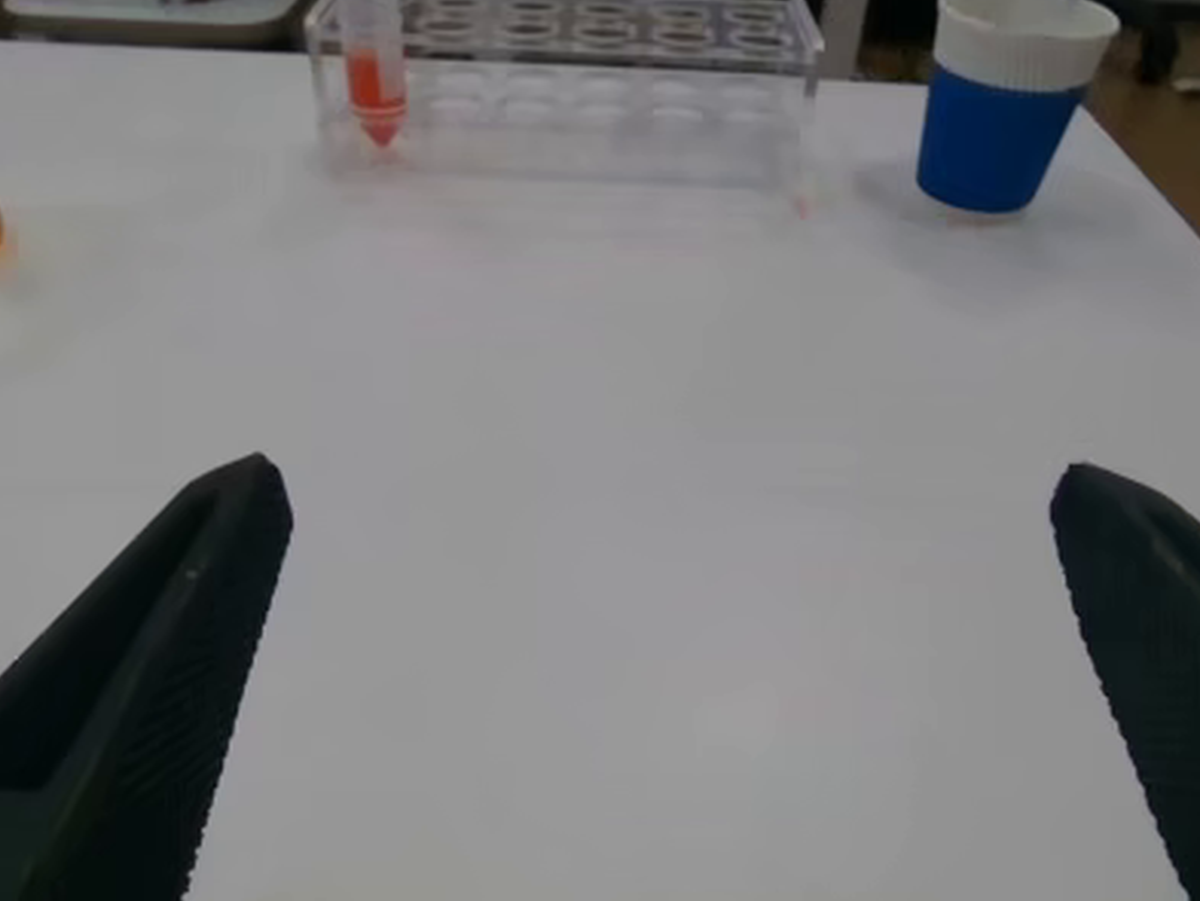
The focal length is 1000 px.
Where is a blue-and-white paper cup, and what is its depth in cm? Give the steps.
Position in the image: (1021, 35)
Edge pixels: (931, 90), (1073, 108)
Span in the image = √((1073 - 931)² + (108 - 90)²) = 143 px
Real span ≈ 6.4 cm
Depth = focal length × real span / span in the image = 1000 × 6.4 / 143 = 44.8 cm
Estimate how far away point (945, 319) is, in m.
0.428
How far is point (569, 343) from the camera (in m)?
0.404
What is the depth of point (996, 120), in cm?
45.4
